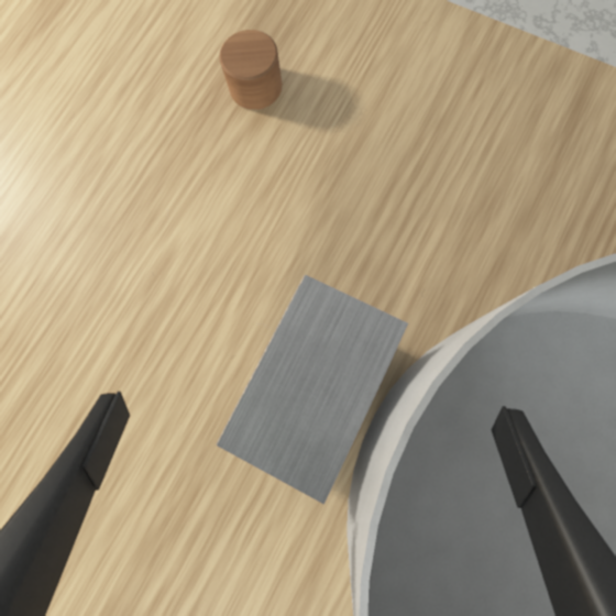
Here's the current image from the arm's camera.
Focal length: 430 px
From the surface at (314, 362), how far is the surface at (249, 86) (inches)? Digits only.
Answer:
6.1
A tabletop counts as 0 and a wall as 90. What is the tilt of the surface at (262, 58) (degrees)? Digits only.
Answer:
0
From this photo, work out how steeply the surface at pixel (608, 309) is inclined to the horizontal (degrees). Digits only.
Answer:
89
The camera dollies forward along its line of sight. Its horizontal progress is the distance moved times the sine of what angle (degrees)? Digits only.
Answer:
12
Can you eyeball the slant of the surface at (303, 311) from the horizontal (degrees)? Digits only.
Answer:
0
